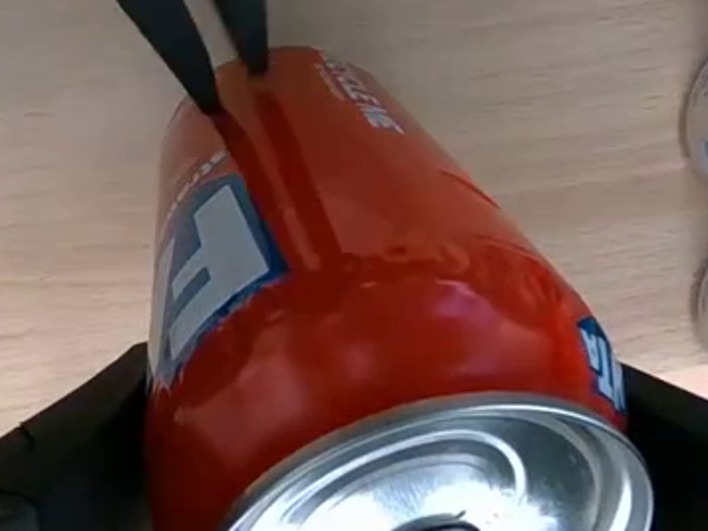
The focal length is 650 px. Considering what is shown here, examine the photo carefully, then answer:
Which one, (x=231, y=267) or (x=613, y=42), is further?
(x=613, y=42)

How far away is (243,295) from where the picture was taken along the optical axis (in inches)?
2.76

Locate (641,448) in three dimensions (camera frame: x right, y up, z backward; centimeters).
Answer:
(3.7, -2.3, -8.4)

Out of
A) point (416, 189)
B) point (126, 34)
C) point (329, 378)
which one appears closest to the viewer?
point (329, 378)

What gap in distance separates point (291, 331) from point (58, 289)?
143 millimetres

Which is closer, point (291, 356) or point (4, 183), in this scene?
point (291, 356)

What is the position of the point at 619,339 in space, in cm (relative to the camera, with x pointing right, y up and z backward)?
(8.2, -2.3, -20.3)

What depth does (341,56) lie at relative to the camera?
0.175m

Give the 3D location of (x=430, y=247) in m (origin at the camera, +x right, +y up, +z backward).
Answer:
(0.008, 0.002, -0.072)

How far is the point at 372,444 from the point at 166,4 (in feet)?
0.264

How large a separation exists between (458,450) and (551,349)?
15mm

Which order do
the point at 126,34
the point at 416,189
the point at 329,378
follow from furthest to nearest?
the point at 126,34
the point at 416,189
the point at 329,378

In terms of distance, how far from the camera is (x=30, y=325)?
0.607ft

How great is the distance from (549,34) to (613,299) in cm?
8.1

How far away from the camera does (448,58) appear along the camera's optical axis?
0.178 metres

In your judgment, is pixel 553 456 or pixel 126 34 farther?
pixel 126 34

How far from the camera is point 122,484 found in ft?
0.257

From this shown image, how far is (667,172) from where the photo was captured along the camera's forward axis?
0.626 feet

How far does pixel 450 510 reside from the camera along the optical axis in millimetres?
72

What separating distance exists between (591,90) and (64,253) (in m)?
0.157

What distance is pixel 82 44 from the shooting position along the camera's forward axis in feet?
0.551

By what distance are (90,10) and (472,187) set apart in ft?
0.418

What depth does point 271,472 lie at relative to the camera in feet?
0.200
